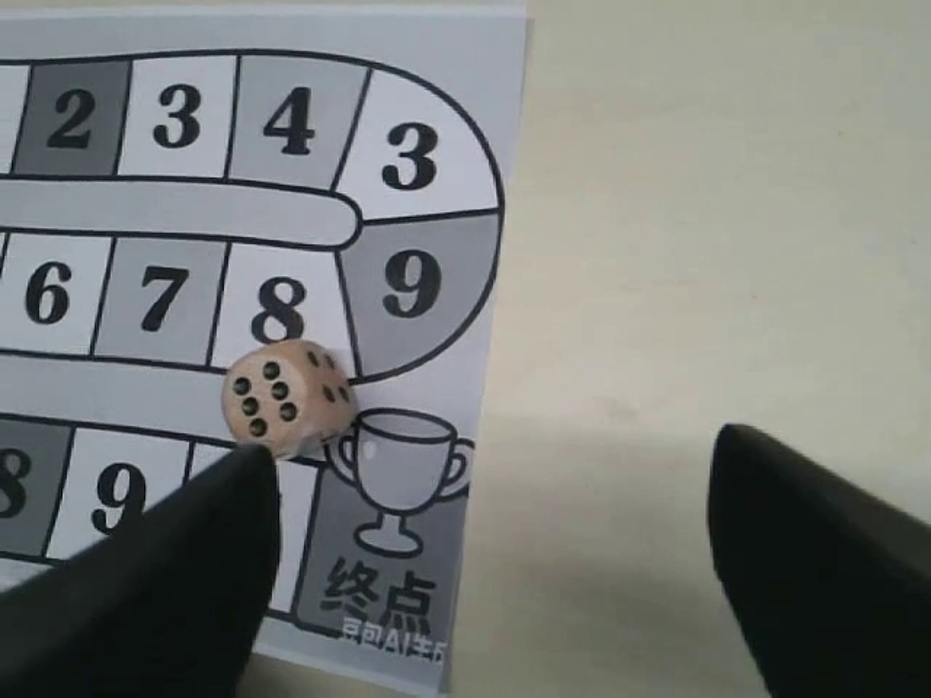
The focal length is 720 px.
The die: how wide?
around 0.037 meters

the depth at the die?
around 0.200 meters

